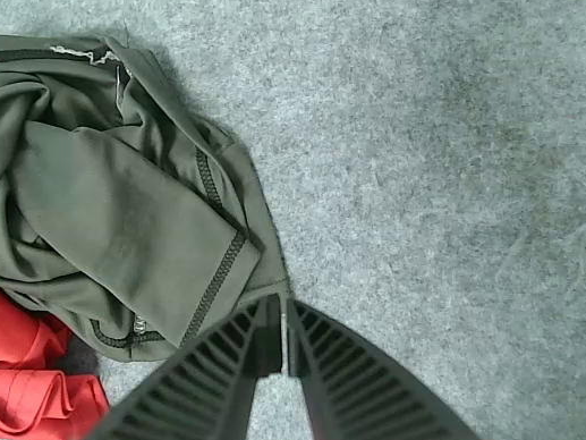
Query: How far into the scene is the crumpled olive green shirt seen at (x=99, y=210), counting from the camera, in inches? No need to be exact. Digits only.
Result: 10
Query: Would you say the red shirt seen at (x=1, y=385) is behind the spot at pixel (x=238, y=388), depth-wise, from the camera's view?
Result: yes
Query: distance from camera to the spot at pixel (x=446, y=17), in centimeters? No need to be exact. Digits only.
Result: 27
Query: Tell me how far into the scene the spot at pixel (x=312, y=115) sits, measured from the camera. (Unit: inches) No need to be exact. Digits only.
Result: 11
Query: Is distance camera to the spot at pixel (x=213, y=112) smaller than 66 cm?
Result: yes
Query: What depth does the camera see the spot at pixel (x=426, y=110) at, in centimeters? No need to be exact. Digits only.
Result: 27
